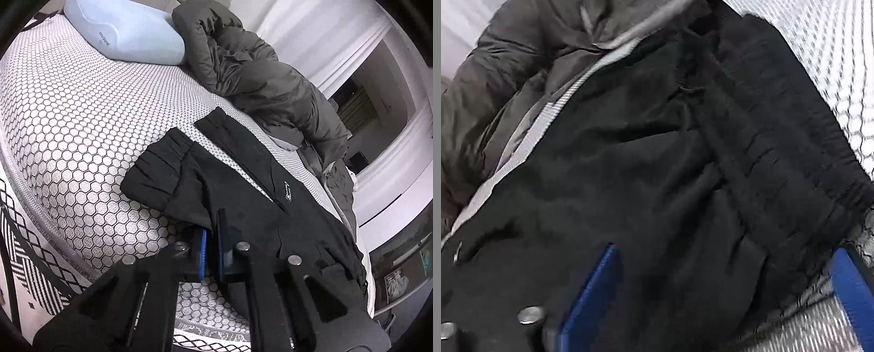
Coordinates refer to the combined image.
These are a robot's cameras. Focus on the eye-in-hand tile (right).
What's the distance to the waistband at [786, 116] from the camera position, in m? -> 0.161 m.
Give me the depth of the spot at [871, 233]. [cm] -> 13.2 cm.
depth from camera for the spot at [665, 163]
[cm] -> 20.9 cm.
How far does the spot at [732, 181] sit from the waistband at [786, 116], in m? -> 0.046 m.
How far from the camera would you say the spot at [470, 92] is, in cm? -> 81.9 cm.
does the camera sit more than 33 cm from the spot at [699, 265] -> No.
